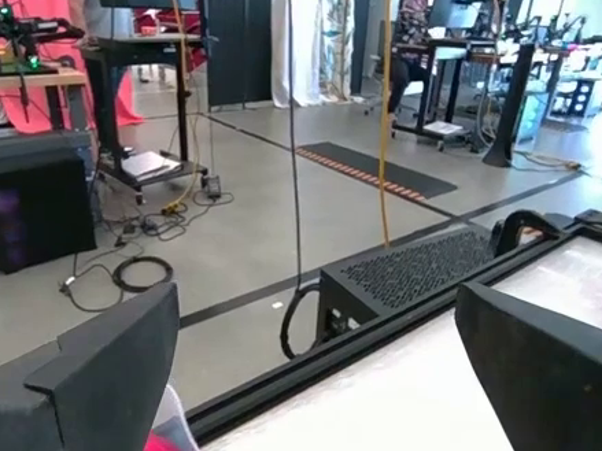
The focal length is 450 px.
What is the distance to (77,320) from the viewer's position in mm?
1778

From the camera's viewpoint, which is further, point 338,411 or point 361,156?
point 361,156

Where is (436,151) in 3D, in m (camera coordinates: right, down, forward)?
(1.222, -0.668, 4.097)

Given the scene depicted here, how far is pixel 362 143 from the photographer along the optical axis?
4280 mm

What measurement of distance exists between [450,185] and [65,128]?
258.5cm

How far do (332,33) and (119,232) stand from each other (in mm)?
4181

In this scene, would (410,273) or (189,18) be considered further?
(189,18)

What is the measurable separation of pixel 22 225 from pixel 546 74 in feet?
14.46

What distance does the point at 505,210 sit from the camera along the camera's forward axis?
2955mm

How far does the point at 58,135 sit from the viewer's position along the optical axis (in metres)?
2.19

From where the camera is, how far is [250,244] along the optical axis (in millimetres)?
2401

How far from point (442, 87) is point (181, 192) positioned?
2.85m

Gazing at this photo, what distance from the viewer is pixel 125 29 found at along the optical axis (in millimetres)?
2537

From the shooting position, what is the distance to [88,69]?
259.1 cm

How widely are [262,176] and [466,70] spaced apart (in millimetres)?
2496

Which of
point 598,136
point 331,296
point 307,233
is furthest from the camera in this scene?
point 598,136

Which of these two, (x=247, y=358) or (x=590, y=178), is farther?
(x=590, y=178)

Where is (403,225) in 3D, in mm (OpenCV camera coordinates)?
(609, 1, 2690)

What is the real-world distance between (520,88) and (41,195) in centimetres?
354.9

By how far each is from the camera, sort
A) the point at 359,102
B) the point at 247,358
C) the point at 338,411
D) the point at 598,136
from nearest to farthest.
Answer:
1. the point at 338,411
2. the point at 247,358
3. the point at 598,136
4. the point at 359,102

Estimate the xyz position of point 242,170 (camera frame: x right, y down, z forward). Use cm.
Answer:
(-46.7, -42.8, 348.0)

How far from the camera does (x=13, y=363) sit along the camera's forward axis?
63 millimetres

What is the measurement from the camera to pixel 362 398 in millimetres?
372
